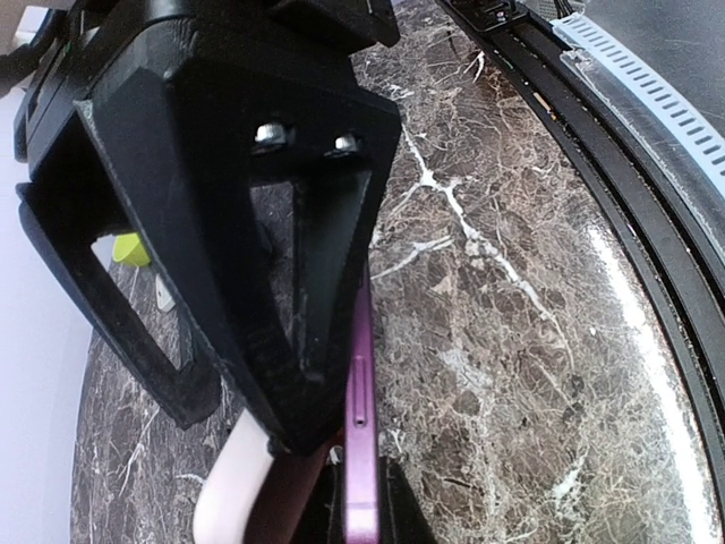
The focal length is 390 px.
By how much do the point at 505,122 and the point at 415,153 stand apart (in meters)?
0.088

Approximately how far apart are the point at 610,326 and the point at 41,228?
26.1 cm

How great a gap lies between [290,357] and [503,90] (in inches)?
13.86

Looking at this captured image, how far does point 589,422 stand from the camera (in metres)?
0.178

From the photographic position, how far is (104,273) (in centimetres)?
8.6

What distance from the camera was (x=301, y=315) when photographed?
0.086m

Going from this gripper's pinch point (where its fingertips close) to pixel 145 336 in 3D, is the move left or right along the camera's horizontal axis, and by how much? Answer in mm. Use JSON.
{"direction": "left", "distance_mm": 59}

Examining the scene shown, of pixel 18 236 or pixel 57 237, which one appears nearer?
pixel 57 237

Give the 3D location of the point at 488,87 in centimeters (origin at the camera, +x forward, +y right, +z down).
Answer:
(33.5, 13.2, -18.1)

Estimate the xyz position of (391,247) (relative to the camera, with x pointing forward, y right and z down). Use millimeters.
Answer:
(307, 30, -20)

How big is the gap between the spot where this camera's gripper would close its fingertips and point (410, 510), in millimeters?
28

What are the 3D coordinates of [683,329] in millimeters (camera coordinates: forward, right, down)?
(170, 195, 33)

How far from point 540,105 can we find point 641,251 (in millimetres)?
162

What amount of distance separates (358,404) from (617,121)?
30.1 centimetres

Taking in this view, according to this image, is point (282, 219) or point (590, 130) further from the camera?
point (282, 219)

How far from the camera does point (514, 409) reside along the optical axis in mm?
205

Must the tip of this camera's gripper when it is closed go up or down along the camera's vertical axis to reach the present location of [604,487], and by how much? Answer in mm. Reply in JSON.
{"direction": "down", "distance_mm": 61}

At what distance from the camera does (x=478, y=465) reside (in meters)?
0.200

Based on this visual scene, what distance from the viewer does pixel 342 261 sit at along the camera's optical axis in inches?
3.28

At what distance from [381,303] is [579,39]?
333mm

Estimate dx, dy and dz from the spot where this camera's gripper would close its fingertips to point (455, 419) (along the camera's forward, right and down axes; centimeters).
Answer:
(12.8, 6.0, 3.5)

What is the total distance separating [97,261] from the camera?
0.279 feet

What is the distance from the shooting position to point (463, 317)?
0.818 feet

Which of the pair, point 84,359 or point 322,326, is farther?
point 84,359

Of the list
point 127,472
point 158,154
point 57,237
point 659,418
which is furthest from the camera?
point 127,472

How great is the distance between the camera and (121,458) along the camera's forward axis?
37.1cm

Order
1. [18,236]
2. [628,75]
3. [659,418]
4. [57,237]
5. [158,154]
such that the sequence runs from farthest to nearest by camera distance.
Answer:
[18,236] → [628,75] → [659,418] → [57,237] → [158,154]
